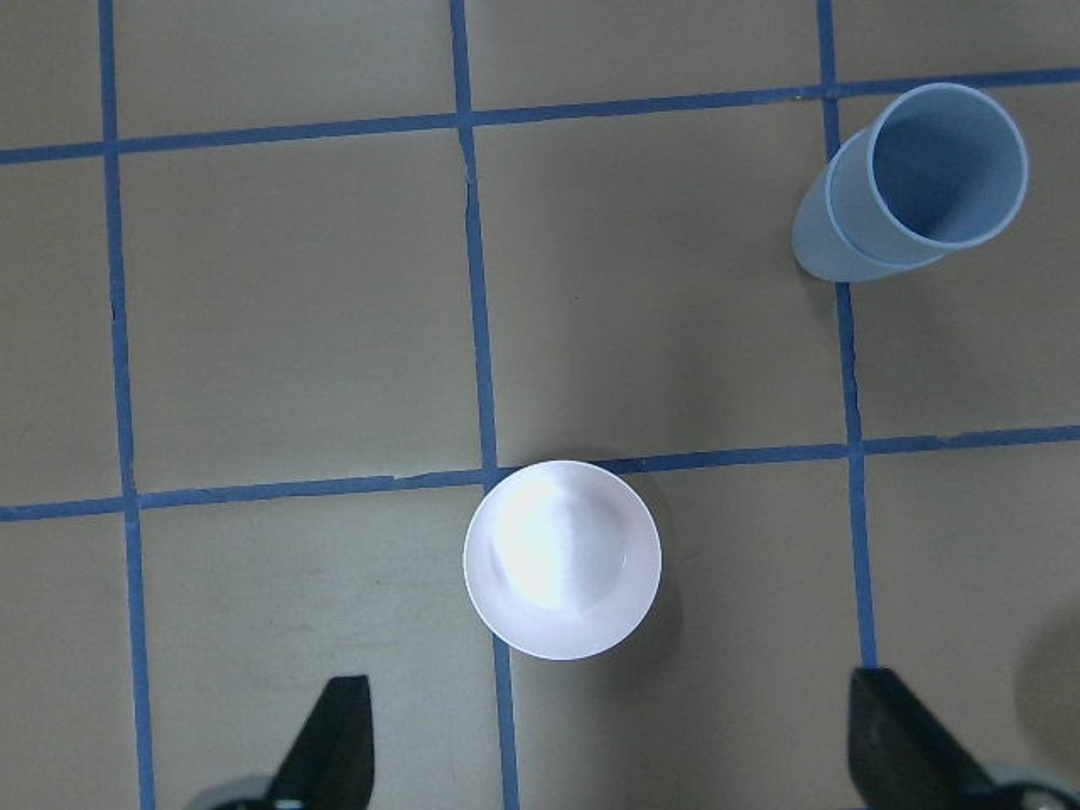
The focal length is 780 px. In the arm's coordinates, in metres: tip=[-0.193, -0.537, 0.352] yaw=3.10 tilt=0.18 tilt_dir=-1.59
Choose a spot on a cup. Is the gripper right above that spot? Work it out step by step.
Cup: at (923, 184)
Going straight down, the gripper lands at: (571, 533)
Offset right in the picture ≈ 0.202 m
Offset up in the picture ≈ 0.200 m
Picture right, in the arm's axes = (cos(yaw), sin(yaw)) = (cos(3.10), sin(3.10)) = (-0.999, 0.042)
Picture up, in the arm's axes = (-sin(yaw), cos(yaw)) = (-0.042, -0.999)
Move = offset right × picture right + offset up × picture up = 0.202 × (-0.999, 0.042) + 0.200 × (-0.042, -0.999) = (-0.210, -0.191) m
Goal = tip + move = (-0.193, -0.537) + (-0.210, -0.191) = (-0.403, -0.728) m
Distance to move = √((-0.210)² + (-0.191)²) = 0.284 m
Lined up (within 0.02 m)? 0.284 ≥ 0.02, so no
